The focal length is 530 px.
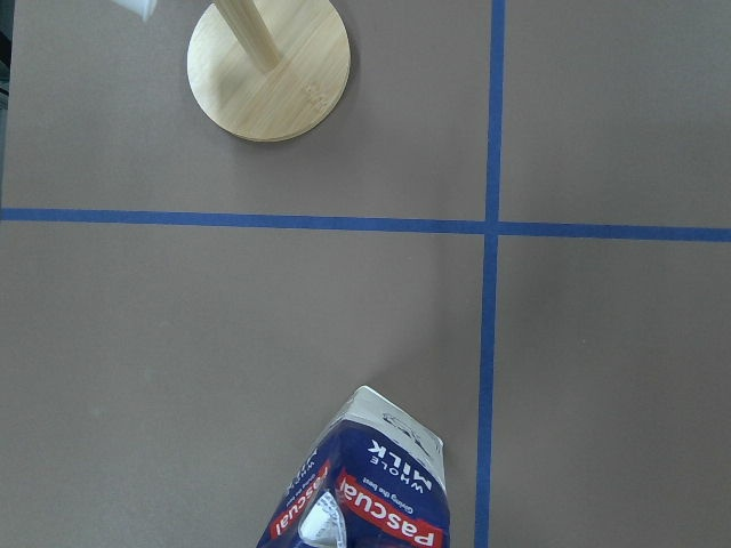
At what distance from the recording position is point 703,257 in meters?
0.39

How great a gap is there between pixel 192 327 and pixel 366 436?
198 mm

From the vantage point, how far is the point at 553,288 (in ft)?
1.29

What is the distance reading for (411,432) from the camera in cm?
33.3

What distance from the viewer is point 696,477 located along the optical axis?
38.0cm

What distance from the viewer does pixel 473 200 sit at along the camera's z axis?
15.77 inches

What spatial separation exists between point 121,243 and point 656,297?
0.41m

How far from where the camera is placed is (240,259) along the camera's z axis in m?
0.41

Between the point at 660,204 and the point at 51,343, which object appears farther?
the point at 51,343

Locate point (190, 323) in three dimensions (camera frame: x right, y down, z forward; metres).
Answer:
(-0.137, 0.036, 0.414)

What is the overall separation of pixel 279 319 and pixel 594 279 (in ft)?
0.78

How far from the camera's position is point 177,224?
0.42 m

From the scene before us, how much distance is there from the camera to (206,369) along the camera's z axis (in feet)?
1.35

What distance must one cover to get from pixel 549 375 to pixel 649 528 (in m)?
0.13

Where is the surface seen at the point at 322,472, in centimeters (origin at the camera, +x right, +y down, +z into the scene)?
(-2.1, 9.3, 25.4)

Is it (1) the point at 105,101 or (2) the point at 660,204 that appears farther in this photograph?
(1) the point at 105,101

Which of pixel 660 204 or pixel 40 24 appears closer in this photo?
pixel 660 204

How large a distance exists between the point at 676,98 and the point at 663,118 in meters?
0.02

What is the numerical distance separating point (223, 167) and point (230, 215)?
0.126 ft

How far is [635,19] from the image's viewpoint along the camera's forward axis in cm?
39.6

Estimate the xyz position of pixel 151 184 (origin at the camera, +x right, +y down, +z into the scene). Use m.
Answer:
(-0.170, -0.074, 0.421)
